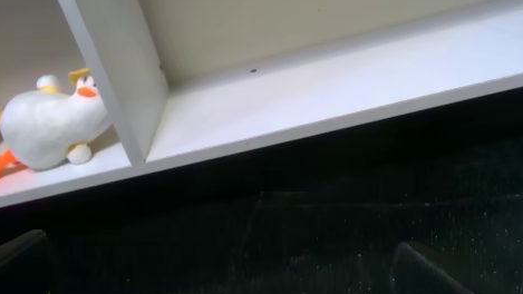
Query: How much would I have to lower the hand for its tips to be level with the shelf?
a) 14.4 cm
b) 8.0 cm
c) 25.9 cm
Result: b
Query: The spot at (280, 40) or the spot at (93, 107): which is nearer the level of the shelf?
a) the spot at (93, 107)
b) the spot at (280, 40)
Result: b
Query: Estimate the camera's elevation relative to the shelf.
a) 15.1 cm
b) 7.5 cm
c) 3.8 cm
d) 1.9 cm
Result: a
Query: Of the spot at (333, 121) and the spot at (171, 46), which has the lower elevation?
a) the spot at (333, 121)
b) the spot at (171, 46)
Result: a
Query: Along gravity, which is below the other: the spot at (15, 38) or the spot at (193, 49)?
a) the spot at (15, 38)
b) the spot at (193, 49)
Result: b
